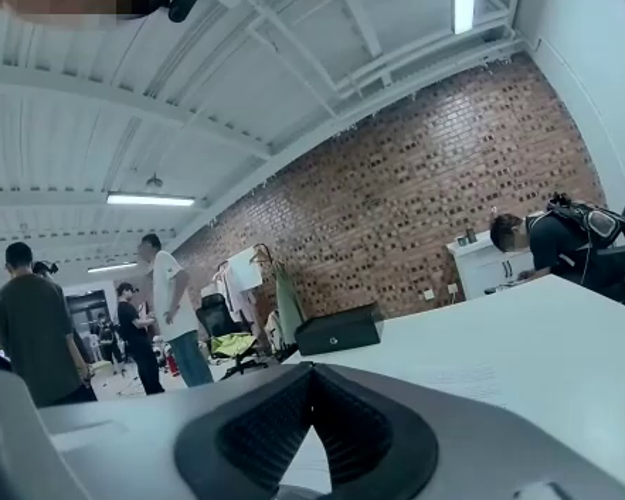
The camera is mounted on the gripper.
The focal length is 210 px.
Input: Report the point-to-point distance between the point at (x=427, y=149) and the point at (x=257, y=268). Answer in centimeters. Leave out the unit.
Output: 225
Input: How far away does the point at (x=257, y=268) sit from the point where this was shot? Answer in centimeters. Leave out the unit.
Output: 250
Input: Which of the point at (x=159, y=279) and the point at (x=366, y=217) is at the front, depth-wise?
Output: point at (x=159, y=279)
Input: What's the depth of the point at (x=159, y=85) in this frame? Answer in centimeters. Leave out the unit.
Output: 134
